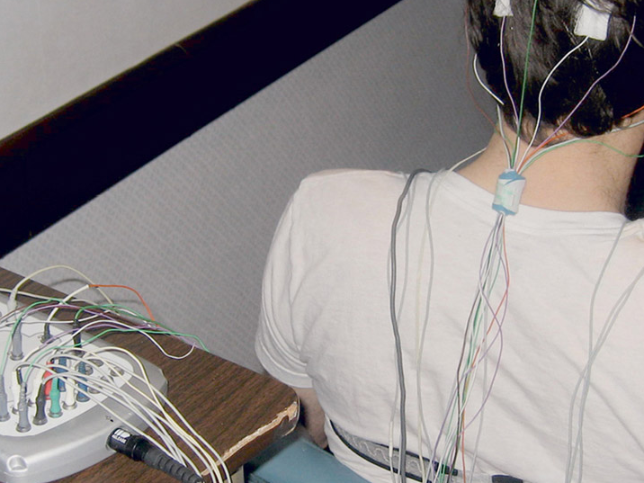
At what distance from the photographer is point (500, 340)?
81cm

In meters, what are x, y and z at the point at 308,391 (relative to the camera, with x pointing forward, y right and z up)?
(1.11, -0.02, -0.18)

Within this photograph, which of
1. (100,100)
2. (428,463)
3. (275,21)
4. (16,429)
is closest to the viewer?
(16,429)

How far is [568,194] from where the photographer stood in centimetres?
86

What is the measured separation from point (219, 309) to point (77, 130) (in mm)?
504

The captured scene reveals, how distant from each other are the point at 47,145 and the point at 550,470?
29.1 inches

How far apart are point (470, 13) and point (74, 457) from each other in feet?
1.87

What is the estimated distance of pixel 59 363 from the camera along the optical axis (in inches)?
29.8

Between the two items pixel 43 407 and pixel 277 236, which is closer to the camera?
pixel 43 407

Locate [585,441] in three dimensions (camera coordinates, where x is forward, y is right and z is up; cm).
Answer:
(80, 23, -17)

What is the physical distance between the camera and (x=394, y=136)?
2.05m

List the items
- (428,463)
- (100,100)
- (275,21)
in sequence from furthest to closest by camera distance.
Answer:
(275,21) > (100,100) > (428,463)

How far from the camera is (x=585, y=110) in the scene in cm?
88

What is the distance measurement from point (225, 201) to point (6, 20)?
537mm

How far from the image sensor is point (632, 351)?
0.75 m

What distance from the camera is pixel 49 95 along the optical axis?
1.21 m

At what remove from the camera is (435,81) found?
217 centimetres

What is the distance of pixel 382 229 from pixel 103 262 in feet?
1.96

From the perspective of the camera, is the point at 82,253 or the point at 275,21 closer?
the point at 82,253

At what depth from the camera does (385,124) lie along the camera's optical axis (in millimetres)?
1999

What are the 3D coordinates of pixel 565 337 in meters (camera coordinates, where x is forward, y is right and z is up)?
(0.78, 0.21, -0.08)

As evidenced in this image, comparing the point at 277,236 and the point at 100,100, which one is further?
the point at 100,100

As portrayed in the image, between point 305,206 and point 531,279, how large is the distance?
246mm
